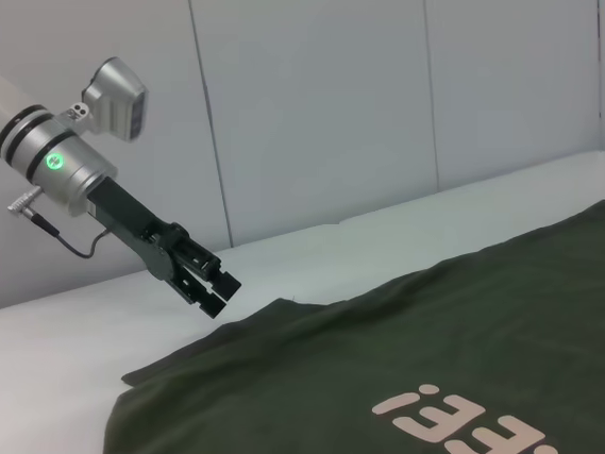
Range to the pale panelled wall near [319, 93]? Maybe 97.9 cm.
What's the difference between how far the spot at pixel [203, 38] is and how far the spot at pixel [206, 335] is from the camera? About 27.9 cm.
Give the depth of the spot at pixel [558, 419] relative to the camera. Maybe 38.2 cm.
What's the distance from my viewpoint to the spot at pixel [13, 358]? Looks like 62.1 cm.
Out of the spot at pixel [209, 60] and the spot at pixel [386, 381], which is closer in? The spot at pixel [386, 381], it seems.
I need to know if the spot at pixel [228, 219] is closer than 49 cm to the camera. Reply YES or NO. NO
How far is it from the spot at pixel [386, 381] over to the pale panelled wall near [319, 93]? 60.8 cm
